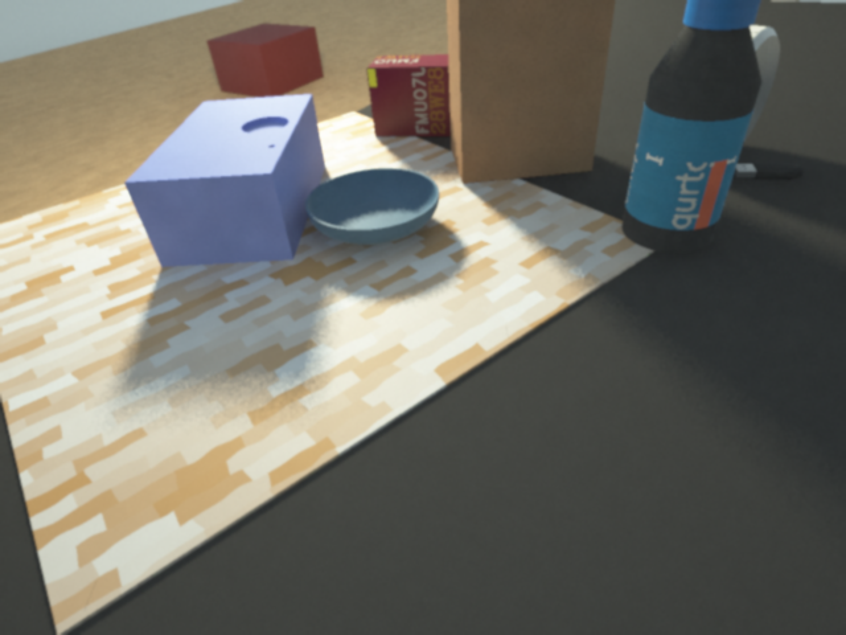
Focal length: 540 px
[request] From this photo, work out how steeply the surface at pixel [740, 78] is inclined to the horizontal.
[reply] 63 deg
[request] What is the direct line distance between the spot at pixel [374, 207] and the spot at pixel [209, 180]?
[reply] 4.3 inches
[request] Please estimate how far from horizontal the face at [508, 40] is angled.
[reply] 90 deg
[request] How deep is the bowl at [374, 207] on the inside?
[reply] 0.7 inches
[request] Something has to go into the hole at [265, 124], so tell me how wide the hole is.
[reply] 1.2 inches
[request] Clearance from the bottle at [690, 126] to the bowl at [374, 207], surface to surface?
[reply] 4.3 inches
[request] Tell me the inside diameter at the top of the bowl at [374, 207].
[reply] 3.1 inches
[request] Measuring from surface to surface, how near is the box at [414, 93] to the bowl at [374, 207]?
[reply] 4.3 inches
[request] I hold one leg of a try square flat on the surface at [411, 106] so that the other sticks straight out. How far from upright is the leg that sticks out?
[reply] 90 deg
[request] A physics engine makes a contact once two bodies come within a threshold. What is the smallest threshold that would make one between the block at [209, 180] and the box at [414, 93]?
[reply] 2.5 inches
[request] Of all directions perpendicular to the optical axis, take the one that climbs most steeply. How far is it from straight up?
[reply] 39 deg
